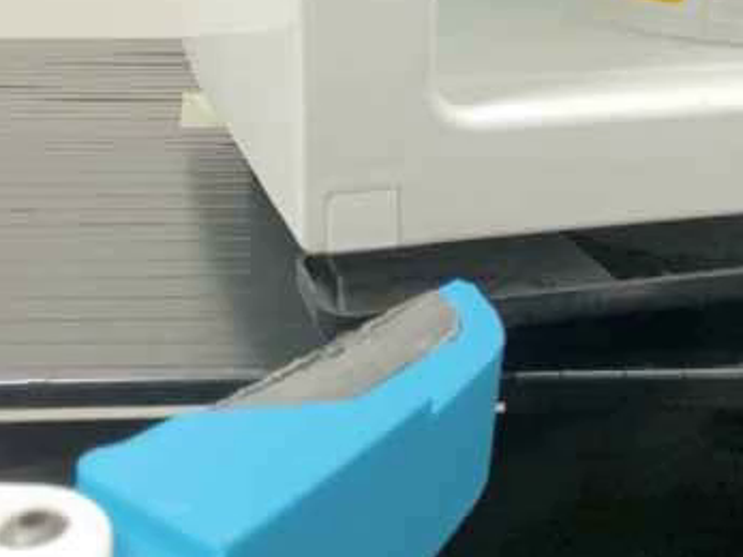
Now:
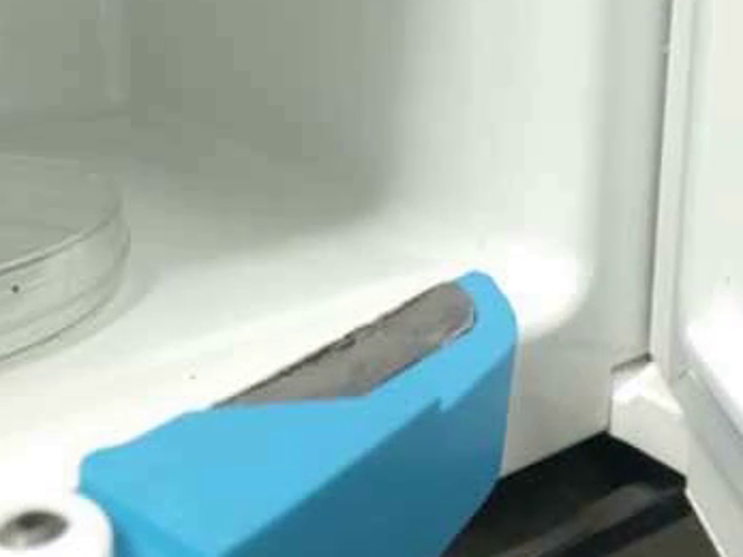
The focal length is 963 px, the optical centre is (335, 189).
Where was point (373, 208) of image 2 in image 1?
out of view
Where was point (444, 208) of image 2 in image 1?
out of view
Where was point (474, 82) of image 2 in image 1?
out of view
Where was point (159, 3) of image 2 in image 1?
out of view
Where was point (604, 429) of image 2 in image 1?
out of view
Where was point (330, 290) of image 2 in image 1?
out of view
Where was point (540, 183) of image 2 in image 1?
out of view
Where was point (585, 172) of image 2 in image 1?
out of view
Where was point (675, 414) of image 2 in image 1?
out of view
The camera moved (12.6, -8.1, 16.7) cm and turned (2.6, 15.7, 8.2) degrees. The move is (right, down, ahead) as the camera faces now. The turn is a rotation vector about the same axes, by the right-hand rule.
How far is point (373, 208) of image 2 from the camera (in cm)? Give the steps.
Match in image 1: out of view, so can't triangulate
Depth: about 25.8 cm
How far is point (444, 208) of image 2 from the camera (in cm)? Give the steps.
Match in image 1: out of view, so can't triangulate
Depth: about 23.8 cm
